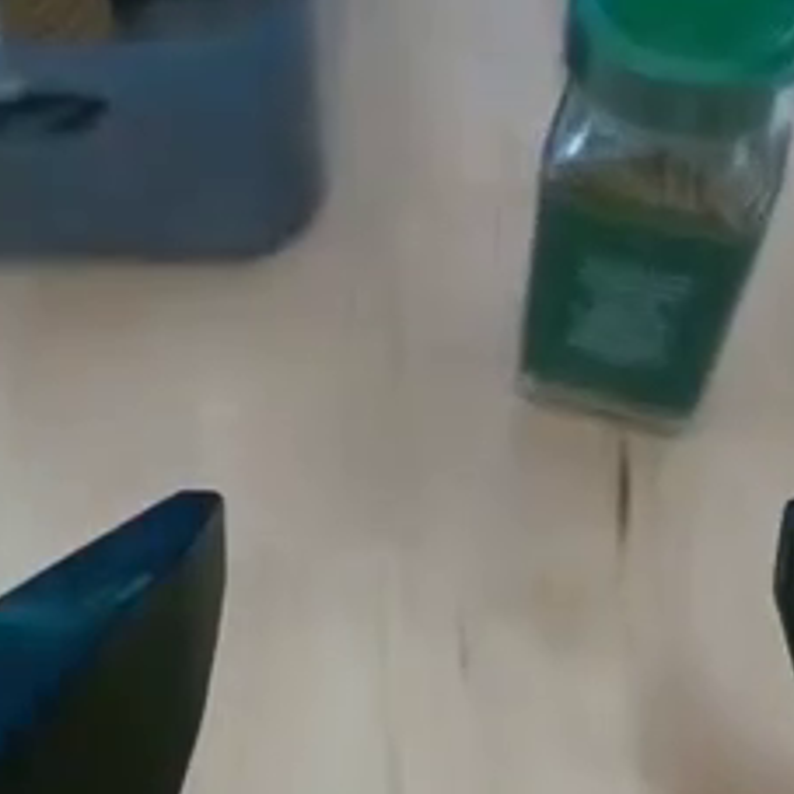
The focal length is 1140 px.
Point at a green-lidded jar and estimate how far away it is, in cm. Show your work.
Location: (704, 1)
Edges: (549, 133), (777, 190)
Size in the image = sqrt((777 - 549)**2 + (190 - 133)**2) = 235 px
True size ~ 4.0 cm
Depth = focal length * true size / size in the image = 1140 * 4.0 / 235 = 19.4 cm
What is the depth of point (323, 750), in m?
0.225
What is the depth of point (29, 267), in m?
0.294
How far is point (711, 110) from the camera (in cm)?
17.7
